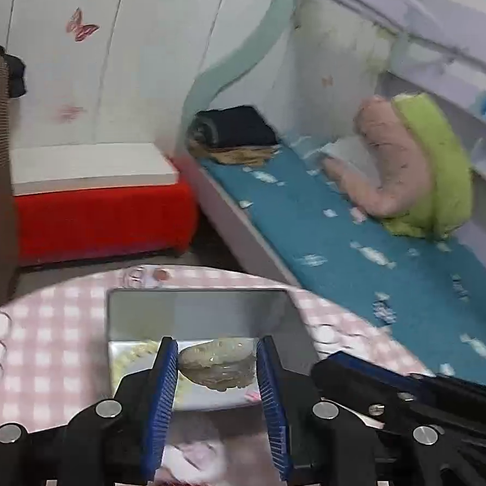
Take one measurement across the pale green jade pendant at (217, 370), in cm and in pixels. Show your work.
Actual size ≈ 2.1 cm
Edges: (217, 339), (217, 391)
Apparent size = 391 - 339 = 52 px
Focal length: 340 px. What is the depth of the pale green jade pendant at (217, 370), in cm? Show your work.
Depth = focal length · actual size / apparent size = 340 · 2.1 / 52 = 13.7 cm
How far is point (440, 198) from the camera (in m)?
1.17
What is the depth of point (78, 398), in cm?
22.5
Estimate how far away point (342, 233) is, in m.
1.14
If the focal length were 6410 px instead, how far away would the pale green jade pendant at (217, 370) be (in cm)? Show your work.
Depth = focal length · actual size / apparent size = 6410 · 2.1 / 52 = 258.9 cm
